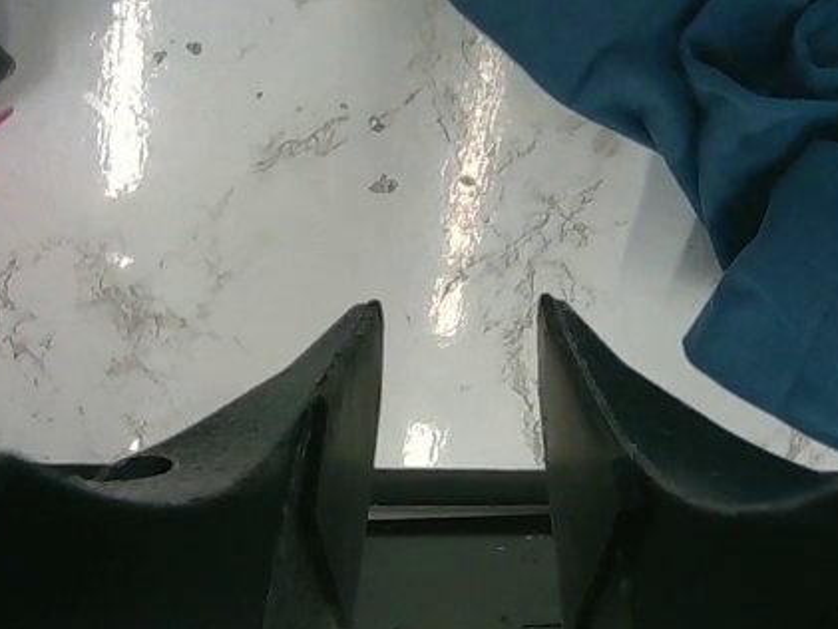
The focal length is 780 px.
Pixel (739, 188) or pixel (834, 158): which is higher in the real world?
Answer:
pixel (834, 158)
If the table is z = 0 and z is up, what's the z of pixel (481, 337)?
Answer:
roughly 0.0 centimetres
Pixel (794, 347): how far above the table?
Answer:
roughly 8.1 centimetres
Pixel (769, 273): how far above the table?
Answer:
roughly 7.2 centimetres
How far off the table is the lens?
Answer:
roughly 29.0 centimetres
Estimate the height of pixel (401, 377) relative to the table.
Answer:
roughly 0.0 centimetres
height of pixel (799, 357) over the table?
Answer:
roughly 8.3 centimetres
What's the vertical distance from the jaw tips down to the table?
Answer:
roughly 16.3 centimetres
